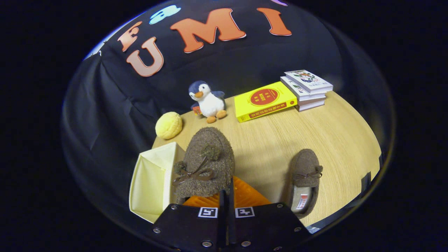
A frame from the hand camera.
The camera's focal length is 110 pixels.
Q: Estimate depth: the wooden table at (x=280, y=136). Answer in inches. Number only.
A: 14.9
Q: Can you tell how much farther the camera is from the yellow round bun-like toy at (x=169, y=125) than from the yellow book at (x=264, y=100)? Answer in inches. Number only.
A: 4.0
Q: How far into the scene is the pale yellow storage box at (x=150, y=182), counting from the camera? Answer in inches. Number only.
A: 12.4
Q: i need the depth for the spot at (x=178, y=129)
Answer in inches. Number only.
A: 23.9
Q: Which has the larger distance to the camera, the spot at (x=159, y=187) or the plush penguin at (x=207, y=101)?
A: plush penguin at (x=207, y=101)
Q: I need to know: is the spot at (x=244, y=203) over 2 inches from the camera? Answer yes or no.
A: yes
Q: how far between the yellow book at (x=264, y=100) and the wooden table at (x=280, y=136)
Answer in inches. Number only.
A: 7.6
